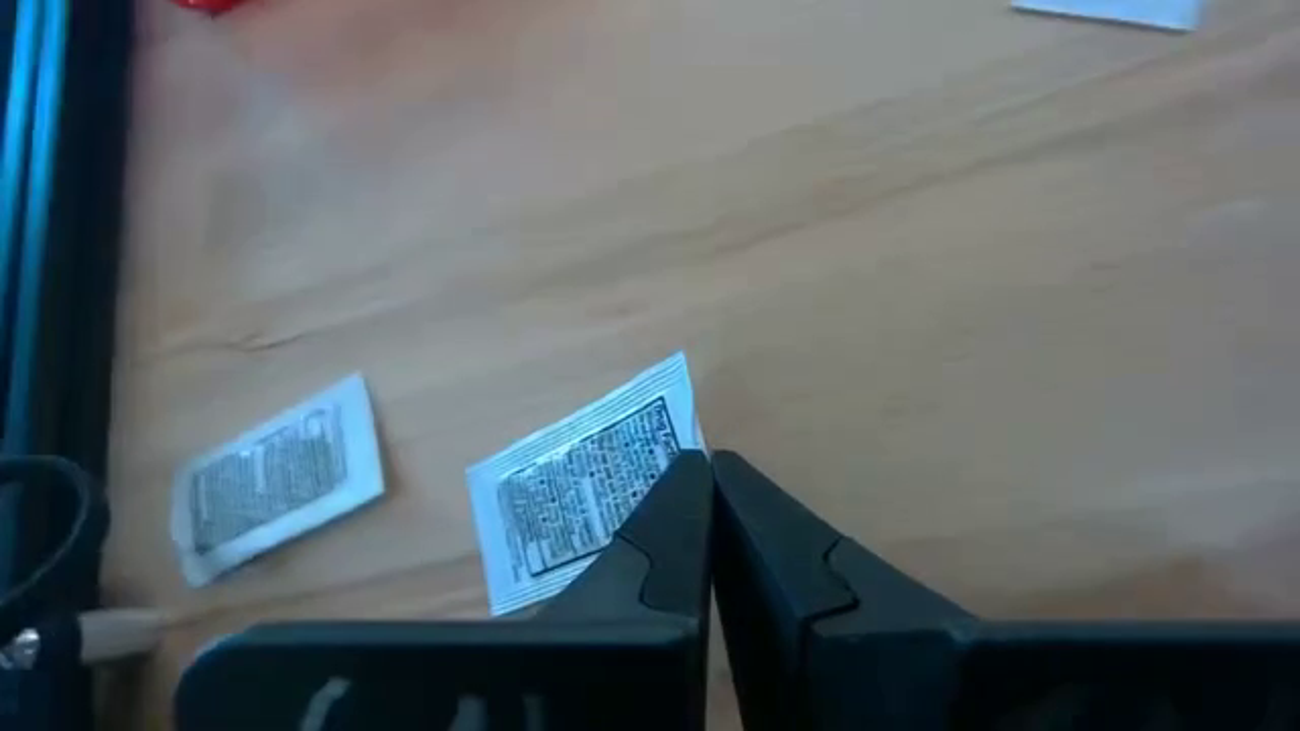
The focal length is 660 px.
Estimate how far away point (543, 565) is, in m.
0.13
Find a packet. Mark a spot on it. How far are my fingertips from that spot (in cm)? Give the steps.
Where the fingertips would meet: pixel (716, 486), depth ≈ 11.0 cm
Packet: pixel (579, 488), depth ≈ 13.5 cm
Ahead = object depth − fingertip depth = 13.5 − 11.0 = 2.5 cm
Right of the fingertips ≈ -2.6 cm
Down from the fingertips ≈ 0.5 cm
Total distance = √(ahead² + right² + down²) = √(2.5² + (-2.6)² + 0.5²) = 3.6 cm
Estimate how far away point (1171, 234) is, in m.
0.11
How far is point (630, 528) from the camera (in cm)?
7.6
